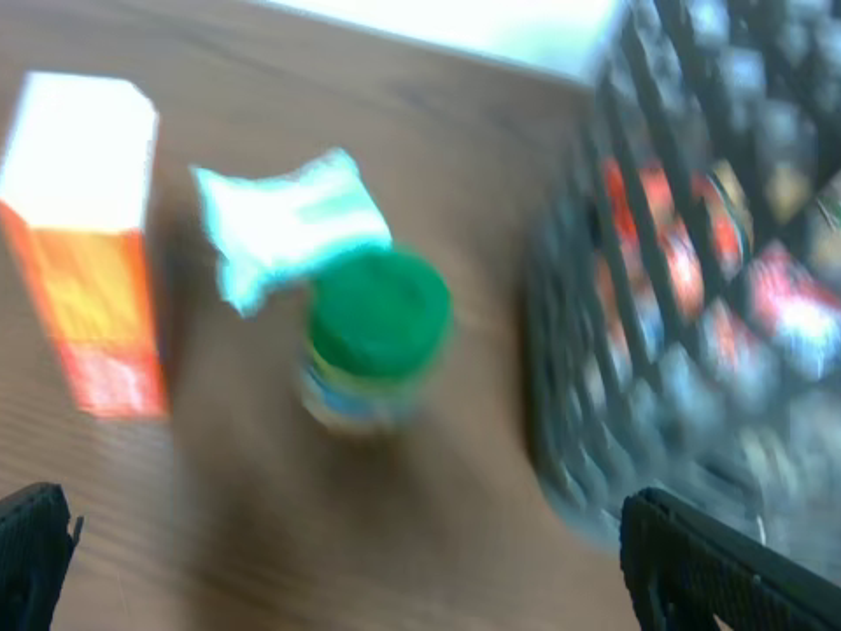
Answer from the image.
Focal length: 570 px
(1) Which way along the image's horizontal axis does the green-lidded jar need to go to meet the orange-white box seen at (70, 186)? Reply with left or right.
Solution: left
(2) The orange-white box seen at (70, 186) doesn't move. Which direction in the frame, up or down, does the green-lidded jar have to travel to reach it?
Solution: up
